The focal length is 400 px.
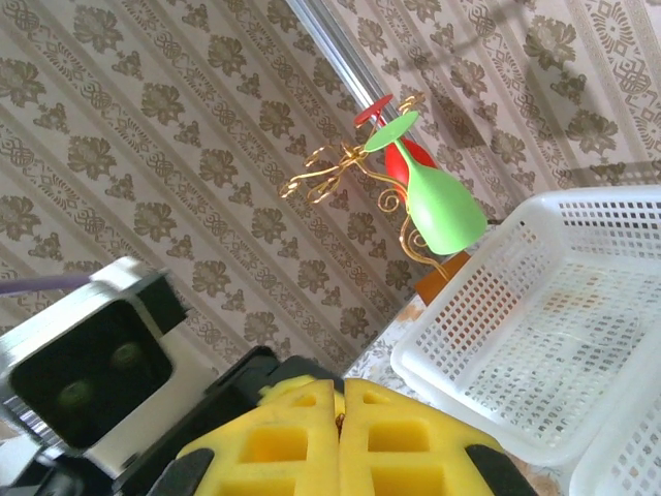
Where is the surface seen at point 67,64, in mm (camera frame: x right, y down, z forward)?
(-403, -277, 604)

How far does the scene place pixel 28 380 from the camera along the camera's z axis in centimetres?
11.9

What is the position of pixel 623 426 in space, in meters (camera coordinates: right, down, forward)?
(0.220, 0.135, 0.302)

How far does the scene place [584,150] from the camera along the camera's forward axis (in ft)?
1.852

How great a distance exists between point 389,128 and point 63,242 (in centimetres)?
52.3

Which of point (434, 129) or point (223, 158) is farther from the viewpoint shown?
point (434, 129)

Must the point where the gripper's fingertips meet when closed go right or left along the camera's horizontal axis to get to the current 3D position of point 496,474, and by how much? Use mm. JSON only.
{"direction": "right", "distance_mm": 22}

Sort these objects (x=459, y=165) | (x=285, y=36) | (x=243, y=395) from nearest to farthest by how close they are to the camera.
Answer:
(x=243, y=395) < (x=285, y=36) < (x=459, y=165)

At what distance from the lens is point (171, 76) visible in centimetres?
66.5

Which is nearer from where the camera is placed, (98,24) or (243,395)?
(243,395)

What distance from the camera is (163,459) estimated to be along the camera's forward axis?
0.483 ft

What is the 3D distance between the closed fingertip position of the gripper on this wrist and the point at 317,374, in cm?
6.5

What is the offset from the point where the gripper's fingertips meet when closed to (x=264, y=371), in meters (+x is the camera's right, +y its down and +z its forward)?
(-0.030, 0.017, 0.079)

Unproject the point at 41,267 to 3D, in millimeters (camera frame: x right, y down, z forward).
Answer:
(-446, 30, 610)

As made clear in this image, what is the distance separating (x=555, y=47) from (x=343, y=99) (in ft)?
1.304

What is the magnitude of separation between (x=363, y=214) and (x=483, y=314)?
13.47 inches

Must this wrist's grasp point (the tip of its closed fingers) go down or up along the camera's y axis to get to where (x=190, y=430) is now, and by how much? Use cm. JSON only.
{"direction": "down", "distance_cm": 3.5}

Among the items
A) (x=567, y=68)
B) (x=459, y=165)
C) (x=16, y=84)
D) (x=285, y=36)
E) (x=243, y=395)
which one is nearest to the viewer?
(x=243, y=395)

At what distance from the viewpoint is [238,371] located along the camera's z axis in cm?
18.1

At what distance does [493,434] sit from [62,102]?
0.720 m

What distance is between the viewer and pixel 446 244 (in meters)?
0.507

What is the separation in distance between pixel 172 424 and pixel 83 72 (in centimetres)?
64.7

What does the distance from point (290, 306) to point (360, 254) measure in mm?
179

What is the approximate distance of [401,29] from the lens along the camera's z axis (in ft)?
2.119

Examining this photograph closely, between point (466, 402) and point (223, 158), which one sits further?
point (223, 158)

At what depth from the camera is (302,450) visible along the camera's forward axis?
7.1 centimetres

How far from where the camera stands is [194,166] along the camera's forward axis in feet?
2.271
